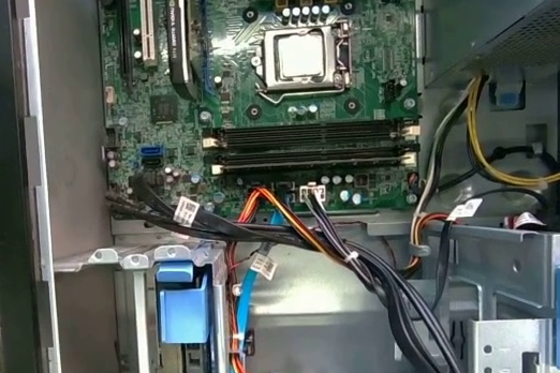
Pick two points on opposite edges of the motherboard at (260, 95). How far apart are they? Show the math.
Real size ~ 24.4 cm
Opposite edges: (104, 95), (417, 95)
Size in the image = 417 - 104 = 313 px
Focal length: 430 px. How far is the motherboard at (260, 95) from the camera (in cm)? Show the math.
Depth = focal length * real size / size in the image = 430 * 24.4 / 313 = 33.5 cm
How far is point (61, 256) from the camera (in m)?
0.244
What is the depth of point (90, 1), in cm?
32.9
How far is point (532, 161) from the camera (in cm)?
32.6
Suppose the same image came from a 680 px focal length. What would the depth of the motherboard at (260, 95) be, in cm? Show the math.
Depth = focal length * real size / size in the image = 680 * 24.4 / 313 = 53.0 cm
